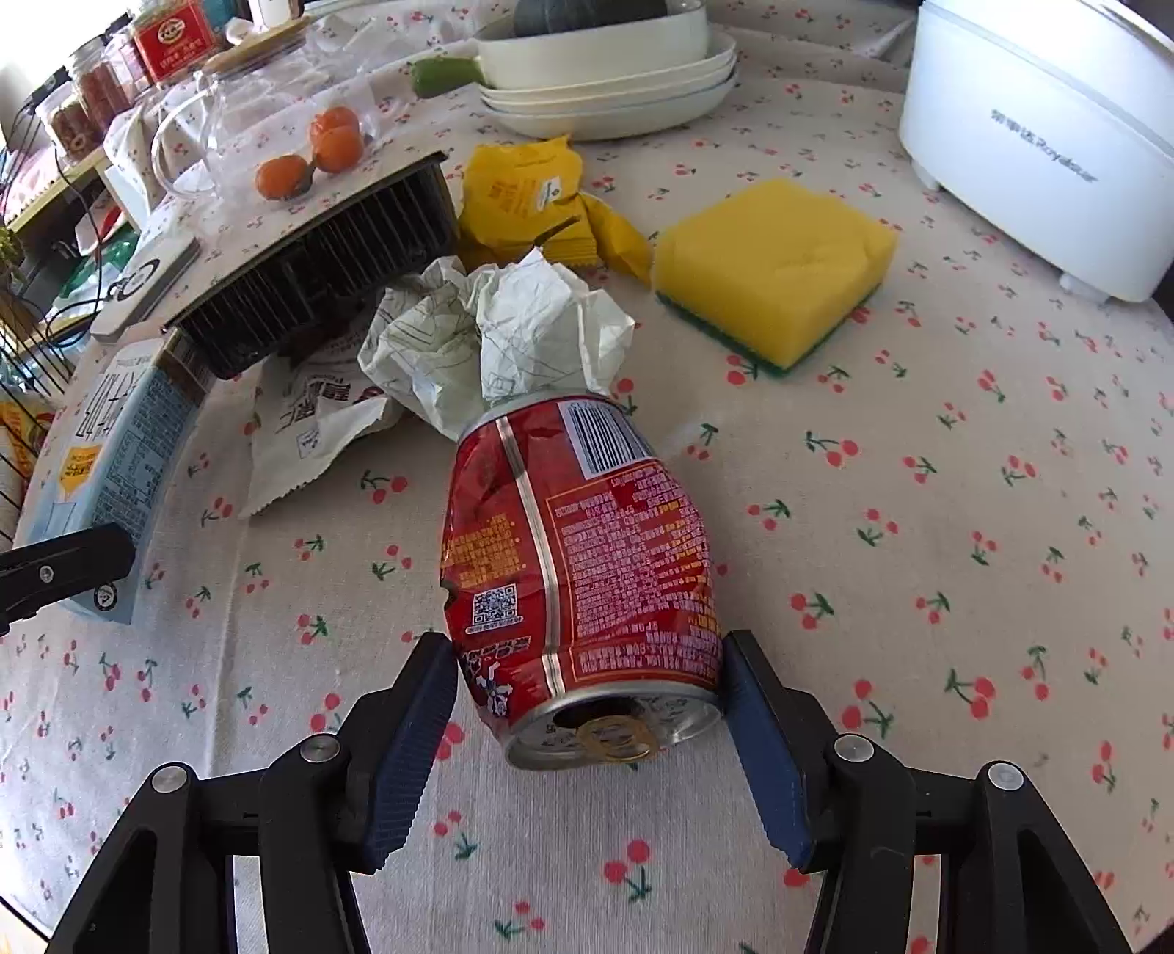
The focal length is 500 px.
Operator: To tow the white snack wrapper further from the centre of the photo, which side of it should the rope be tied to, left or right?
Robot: Left.
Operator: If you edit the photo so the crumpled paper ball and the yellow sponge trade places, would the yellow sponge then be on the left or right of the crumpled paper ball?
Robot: Left.
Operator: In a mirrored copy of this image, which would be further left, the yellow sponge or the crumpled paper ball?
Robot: The yellow sponge.
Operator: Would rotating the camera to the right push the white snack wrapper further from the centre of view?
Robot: Yes.
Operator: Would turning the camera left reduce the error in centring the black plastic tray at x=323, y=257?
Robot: Yes.
